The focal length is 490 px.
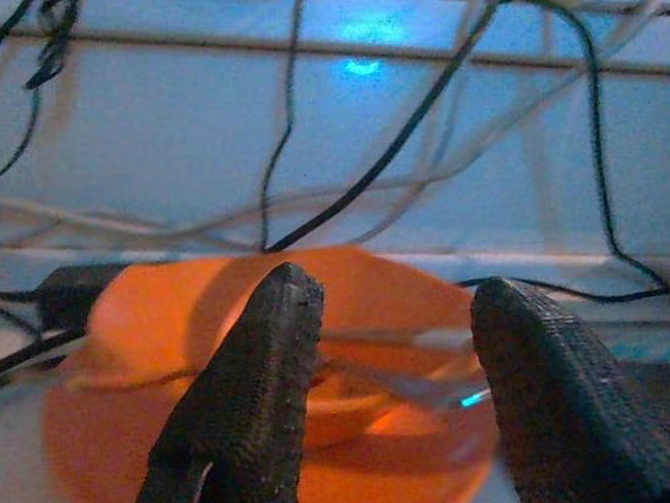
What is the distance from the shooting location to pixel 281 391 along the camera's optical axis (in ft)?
0.230

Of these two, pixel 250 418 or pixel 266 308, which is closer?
pixel 250 418

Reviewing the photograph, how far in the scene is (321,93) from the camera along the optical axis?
0.368 m

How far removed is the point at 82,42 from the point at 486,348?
368 millimetres

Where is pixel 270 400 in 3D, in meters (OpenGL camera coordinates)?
(-0.009, -0.021, -0.066)

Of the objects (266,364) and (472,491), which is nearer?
(266,364)

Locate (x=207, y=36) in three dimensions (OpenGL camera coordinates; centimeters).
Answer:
(-9.1, 15.2, -34.8)

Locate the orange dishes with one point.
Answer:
(156, 428)

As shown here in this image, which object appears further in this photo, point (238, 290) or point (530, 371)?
point (238, 290)

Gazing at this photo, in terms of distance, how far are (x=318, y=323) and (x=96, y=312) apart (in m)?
0.161

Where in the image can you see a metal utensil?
(399,387)

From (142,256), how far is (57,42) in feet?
0.532

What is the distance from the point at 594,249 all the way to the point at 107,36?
42.8 cm

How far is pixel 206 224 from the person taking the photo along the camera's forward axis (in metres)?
0.392

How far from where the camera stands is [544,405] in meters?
0.068

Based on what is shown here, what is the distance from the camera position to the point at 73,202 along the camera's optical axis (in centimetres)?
38.6

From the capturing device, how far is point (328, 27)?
35.1cm

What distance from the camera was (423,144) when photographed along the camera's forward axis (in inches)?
15.07

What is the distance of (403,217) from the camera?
1.336ft
